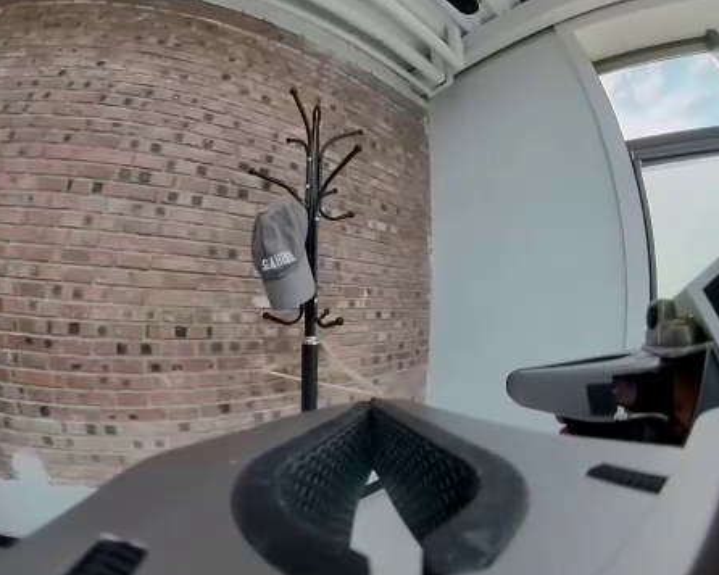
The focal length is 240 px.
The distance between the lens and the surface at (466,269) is 1.4 m.
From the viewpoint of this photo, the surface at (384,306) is 1.3 m away.
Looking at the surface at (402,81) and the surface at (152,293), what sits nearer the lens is the surface at (152,293).
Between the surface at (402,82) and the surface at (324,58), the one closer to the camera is the surface at (324,58).
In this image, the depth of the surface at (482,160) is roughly 1.3 m.
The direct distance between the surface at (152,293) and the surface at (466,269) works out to 1.5 m.
